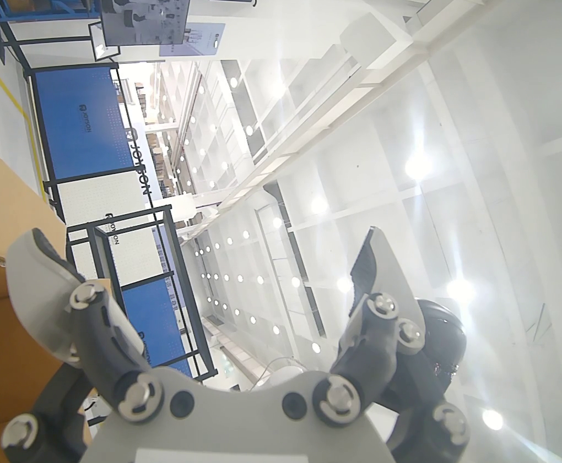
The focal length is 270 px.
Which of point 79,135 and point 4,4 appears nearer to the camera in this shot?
point 4,4

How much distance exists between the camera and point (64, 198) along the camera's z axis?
8.898 ft

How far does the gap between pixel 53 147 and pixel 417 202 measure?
4.37 m

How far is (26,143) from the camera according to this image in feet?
7.63

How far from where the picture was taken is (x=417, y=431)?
0.07 m

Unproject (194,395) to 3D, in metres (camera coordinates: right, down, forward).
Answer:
(-0.020, 0.039, 0.062)

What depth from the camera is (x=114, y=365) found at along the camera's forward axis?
2.54 inches

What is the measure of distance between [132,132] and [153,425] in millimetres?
3838

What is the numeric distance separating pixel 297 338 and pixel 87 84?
18.129 feet

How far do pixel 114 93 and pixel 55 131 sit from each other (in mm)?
885

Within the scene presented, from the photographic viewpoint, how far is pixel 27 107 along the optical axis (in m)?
2.45

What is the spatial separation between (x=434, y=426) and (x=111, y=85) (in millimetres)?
4164

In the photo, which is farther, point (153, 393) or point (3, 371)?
point (3, 371)

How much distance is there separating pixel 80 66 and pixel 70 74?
169mm

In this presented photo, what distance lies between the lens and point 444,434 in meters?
0.07

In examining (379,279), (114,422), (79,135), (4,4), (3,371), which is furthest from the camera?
(79,135)

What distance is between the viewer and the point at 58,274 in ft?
0.25

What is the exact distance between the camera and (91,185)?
2.85m

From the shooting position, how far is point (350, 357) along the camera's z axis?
0.246ft

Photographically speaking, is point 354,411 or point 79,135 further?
point 79,135

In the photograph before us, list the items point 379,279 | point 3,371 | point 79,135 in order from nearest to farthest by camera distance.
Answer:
1. point 379,279
2. point 3,371
3. point 79,135

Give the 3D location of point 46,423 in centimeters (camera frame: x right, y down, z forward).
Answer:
(-6.3, 5.3, 6.1)

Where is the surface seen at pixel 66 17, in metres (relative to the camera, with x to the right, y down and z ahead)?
(-2.012, -2.041, 2.014)
